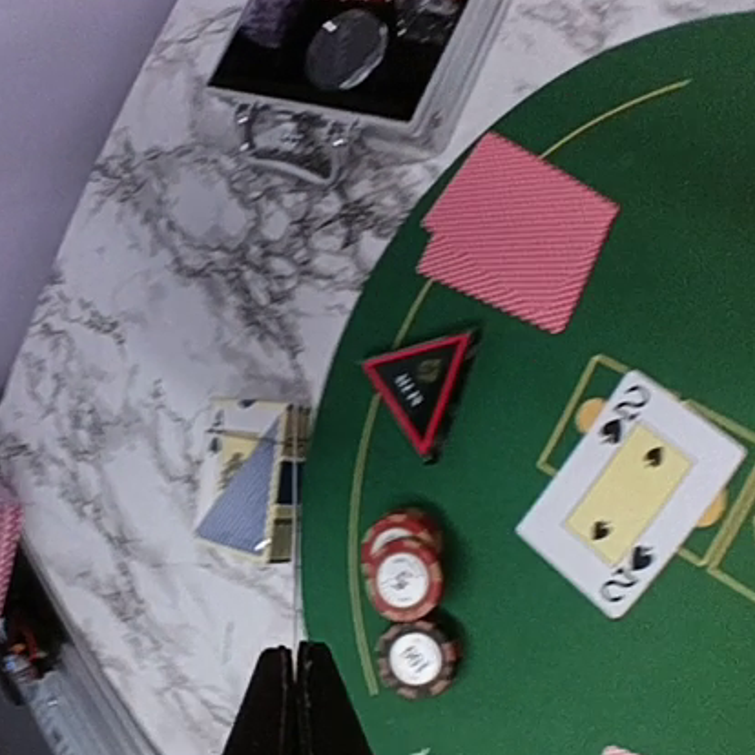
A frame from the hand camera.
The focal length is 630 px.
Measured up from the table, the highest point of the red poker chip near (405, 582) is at 2.0 cm.
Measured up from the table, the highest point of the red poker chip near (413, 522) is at 1.7 cm.
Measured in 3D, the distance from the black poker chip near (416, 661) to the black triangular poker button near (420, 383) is 13.4 cm.
